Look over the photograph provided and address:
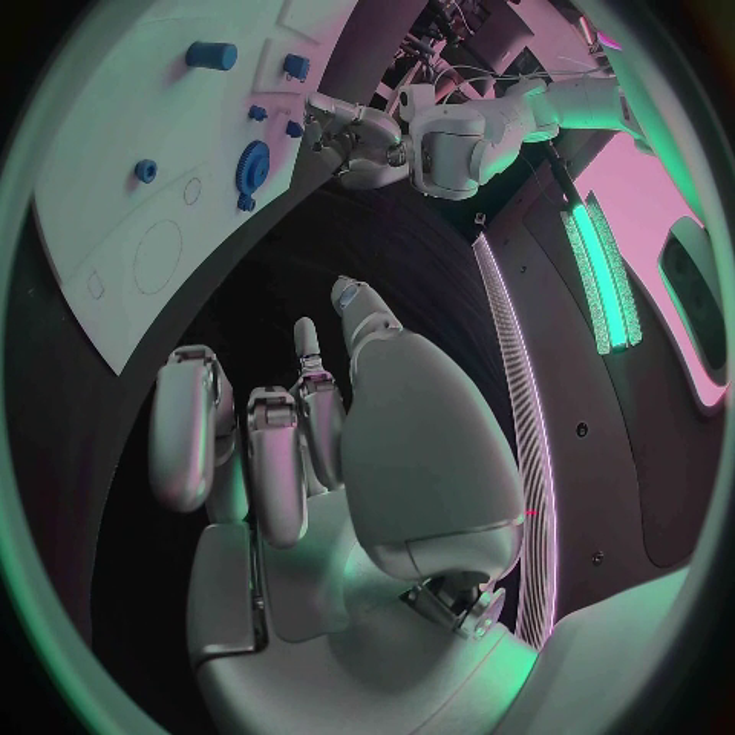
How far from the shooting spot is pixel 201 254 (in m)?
0.202

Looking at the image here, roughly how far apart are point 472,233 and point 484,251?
1.488ft

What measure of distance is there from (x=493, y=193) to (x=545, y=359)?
2069 mm

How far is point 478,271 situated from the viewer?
6.777 ft

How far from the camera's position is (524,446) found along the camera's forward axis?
105.7 cm

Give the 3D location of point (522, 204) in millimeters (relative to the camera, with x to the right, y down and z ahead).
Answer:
(1935, -1564, 1750)

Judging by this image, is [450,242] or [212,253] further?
[450,242]

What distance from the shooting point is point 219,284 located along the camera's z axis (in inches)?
11.71

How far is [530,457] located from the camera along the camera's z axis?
992mm

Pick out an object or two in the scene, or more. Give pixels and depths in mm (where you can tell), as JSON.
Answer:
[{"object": "gear", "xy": [251, 161], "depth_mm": 188}, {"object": "board", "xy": [109, 198]}]

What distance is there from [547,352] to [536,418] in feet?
1.309

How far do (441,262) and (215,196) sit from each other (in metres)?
1.615

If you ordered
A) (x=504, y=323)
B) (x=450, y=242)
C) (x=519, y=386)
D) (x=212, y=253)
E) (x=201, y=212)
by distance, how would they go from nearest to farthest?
(x=201, y=212), (x=212, y=253), (x=519, y=386), (x=504, y=323), (x=450, y=242)

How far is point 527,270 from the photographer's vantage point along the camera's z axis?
1.489 meters

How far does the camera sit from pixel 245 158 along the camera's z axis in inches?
7.02

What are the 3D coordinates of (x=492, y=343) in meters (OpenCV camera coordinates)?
(1.024, -0.143, 1.438)

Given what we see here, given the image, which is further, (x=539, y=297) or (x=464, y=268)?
(x=464, y=268)

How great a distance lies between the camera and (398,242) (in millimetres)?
1220
